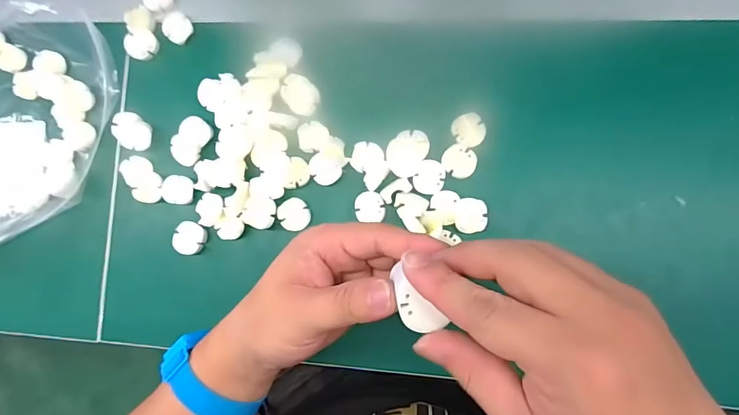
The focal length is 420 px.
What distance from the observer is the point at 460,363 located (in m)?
0.191

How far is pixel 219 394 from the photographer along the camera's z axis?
0.266m

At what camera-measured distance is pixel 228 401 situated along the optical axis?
10.69 inches

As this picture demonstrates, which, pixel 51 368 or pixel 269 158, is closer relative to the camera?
pixel 269 158

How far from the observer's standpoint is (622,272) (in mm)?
329

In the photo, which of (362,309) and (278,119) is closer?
(362,309)

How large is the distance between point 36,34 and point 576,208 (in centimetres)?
50.9

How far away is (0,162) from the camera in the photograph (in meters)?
0.404

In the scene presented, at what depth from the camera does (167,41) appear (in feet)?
1.265

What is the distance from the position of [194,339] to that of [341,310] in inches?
4.91

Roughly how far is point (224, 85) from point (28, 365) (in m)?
1.216

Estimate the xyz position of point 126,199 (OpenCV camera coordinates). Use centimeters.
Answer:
(-22.3, -0.7, 38.7)

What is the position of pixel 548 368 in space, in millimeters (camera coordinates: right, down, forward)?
(65, 58, 153)

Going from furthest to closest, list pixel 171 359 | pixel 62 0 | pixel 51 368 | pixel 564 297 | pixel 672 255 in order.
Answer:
1. pixel 51 368
2. pixel 62 0
3. pixel 672 255
4. pixel 171 359
5. pixel 564 297

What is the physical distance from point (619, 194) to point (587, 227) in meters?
0.035

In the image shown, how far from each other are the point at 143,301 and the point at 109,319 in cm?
3.1

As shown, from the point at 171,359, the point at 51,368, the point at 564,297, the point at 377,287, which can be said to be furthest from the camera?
the point at 51,368

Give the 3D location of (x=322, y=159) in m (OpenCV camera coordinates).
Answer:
(-0.040, -0.040, 0.355)

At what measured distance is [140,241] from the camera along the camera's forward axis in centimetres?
38.5

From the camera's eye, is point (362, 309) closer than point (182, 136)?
Yes

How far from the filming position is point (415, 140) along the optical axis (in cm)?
34.0

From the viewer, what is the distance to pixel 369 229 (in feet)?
0.774

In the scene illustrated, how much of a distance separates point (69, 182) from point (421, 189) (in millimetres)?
310
